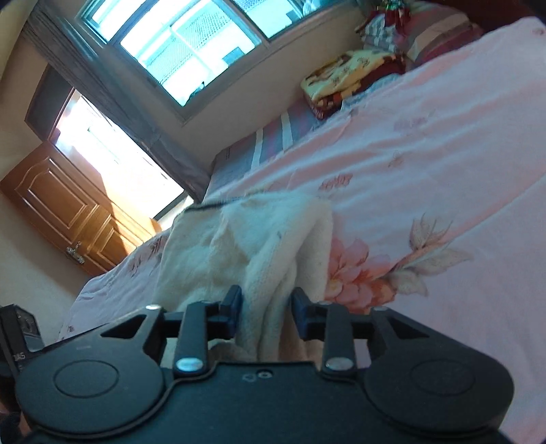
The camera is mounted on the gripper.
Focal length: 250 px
Q1. Tell me how far into the scene the wooden door at column 65, row 208 sits, measured from the camera.
A1. 1.72 m.

Q2. How far back from the lens is the point at column 74, row 224?
A2. 1.76 m.

Q3. How much farther off is the point at column 138, row 174 than the point at column 421, row 257?
A3. 2.97 m.

